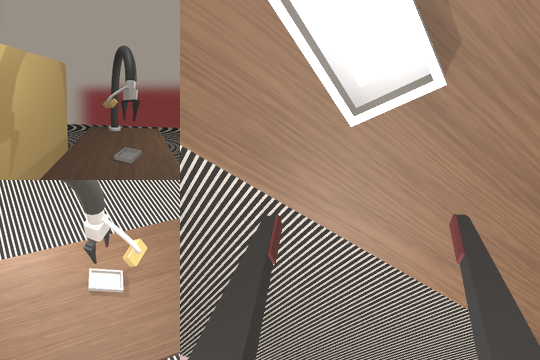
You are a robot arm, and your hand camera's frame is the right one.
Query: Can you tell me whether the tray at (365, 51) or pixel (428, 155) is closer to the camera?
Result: the tray at (365, 51)
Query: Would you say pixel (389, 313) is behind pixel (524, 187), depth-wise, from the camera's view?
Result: yes
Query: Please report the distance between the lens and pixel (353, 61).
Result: 0.235 metres
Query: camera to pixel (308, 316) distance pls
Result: 2.646 metres
